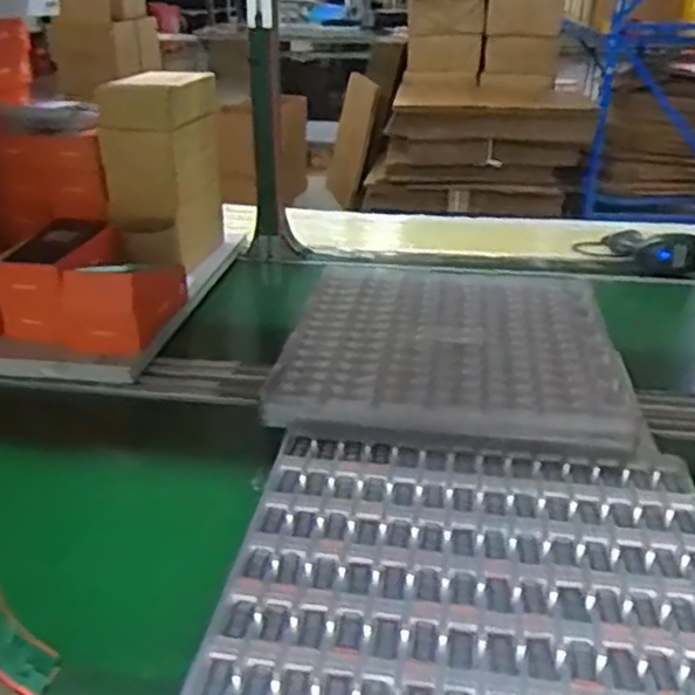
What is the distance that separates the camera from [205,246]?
4.256ft

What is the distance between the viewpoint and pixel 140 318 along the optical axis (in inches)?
39.92

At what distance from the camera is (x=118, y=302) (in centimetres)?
98.9

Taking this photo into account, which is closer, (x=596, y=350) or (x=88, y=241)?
(x=596, y=350)

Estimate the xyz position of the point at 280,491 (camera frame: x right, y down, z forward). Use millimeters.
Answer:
(-62, 134, 700)

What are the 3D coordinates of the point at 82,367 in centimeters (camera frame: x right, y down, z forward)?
(-35.5, 2.7, 101.1)

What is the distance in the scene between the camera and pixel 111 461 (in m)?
1.085

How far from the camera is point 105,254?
109.7cm

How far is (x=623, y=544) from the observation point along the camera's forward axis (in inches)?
25.05

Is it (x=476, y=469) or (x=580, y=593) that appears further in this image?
(x=476, y=469)

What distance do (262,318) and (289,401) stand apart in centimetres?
48.0

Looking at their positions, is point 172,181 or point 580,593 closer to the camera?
point 580,593

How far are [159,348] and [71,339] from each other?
0.118 metres

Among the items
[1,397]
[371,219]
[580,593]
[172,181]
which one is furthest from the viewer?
[371,219]

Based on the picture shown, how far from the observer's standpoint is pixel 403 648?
540mm

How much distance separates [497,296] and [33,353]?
2.122 feet

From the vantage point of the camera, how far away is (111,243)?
1095 mm

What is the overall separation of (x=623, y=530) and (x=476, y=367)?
9.52 inches

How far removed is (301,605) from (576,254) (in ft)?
3.342

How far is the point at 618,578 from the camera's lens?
60.3 centimetres

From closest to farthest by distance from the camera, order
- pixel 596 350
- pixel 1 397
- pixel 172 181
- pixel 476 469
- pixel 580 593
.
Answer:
1. pixel 580 593
2. pixel 476 469
3. pixel 596 350
4. pixel 1 397
5. pixel 172 181

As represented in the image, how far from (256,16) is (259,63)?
6.9 cm

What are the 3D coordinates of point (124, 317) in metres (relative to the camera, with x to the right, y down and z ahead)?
(-0.299, -0.040, 1.014)
